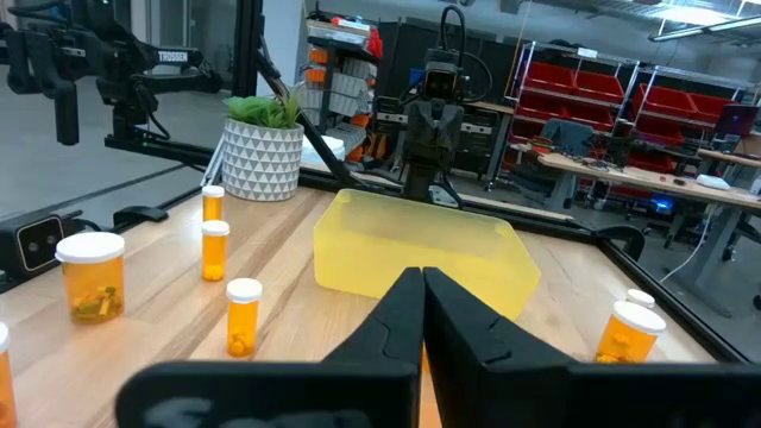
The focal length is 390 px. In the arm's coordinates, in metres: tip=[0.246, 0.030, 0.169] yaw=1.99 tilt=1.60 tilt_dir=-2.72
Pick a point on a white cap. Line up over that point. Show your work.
White cap: at (90, 247)
Going straight down, the gripper lands: below the image
Gap right in the image ~ -0.230 m
Gap up in the image ~ 0.184 m
Image right, in the arm's axes = (cos(yaw), sin(yaw)) = (cos(1.99), sin(1.99)) = (-0.407, 0.913)
Image up, in the arm's axes = (-sin(yaw), cos(yaw)) = (-0.913, -0.407)
Move = gap right * image right + gap up * image up = -0.230 * (-0.407, 0.913) + 0.184 * (-0.913, -0.407) = (-0.074, -0.285) m
New position = tip + move = (0.246, 0.030) + (-0.074, -0.285) = (0.172, -0.255) m
Length of the move = sqrt((-0.074)**2 + (-0.285)**2) = 0.294 m
Already lined up (within 0.02 m)? 0.294 >= 0.02, so no
